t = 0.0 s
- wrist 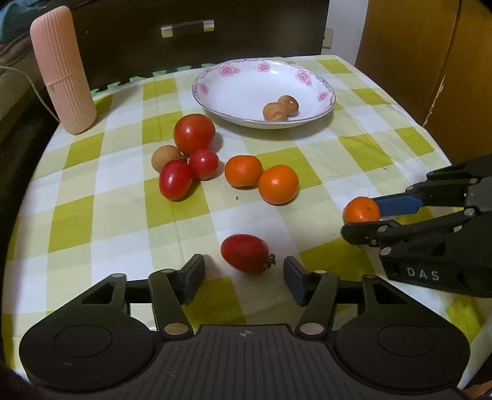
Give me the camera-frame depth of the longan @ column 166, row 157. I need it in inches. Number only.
8.0

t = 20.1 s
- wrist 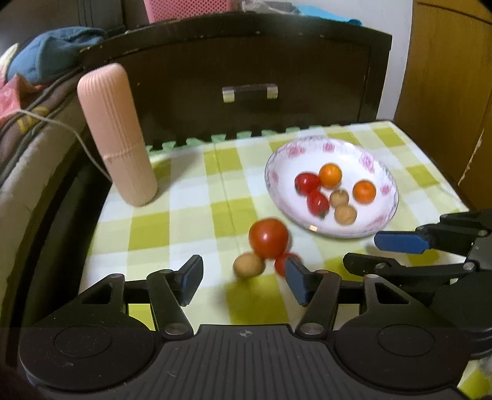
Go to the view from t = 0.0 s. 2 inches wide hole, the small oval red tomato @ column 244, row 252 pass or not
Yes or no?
yes

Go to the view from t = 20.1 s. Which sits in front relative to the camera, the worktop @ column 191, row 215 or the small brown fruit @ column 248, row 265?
small brown fruit

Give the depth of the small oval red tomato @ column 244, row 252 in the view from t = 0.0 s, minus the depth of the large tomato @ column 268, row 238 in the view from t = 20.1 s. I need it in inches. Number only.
-3.1

